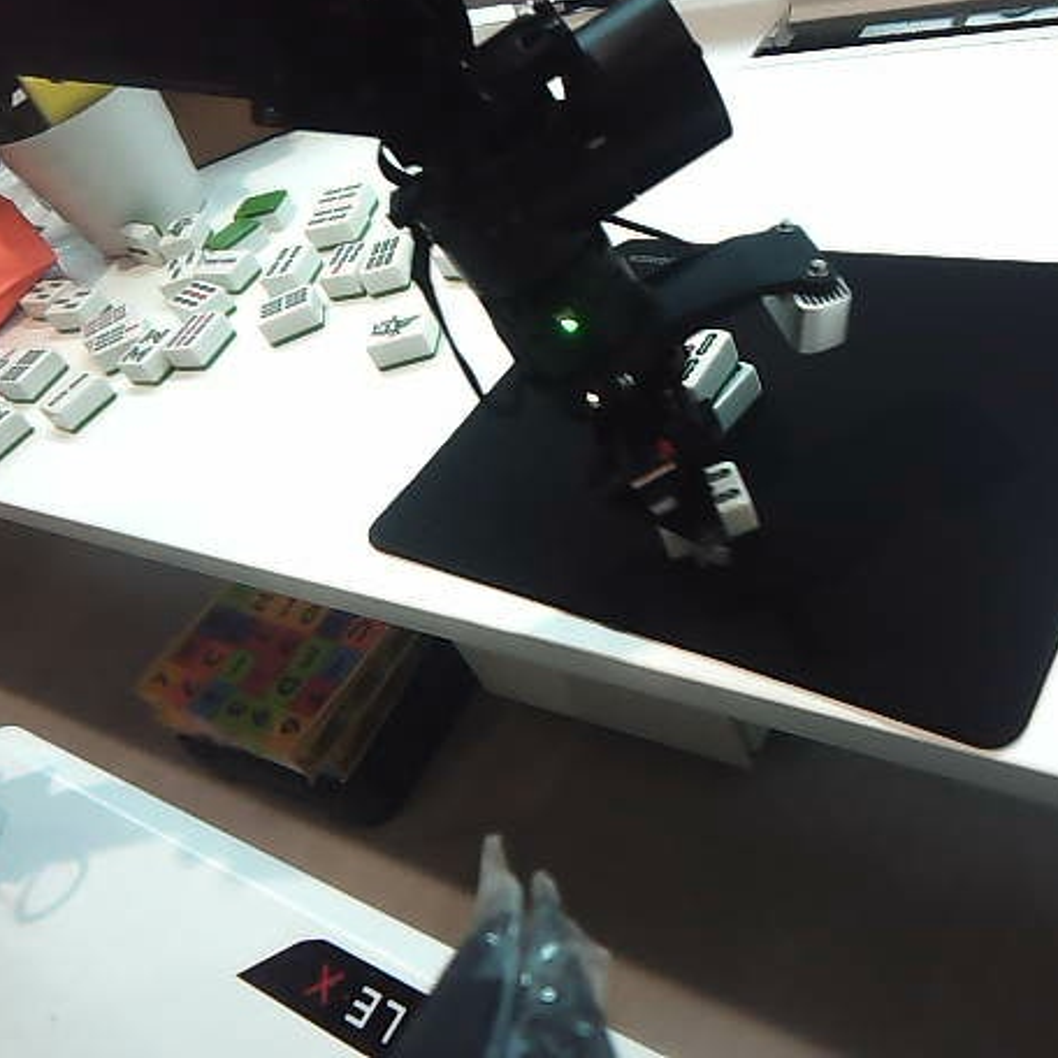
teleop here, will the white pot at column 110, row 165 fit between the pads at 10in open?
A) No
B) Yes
B)
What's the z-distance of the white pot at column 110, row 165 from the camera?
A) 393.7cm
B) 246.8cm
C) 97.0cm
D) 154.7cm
C)
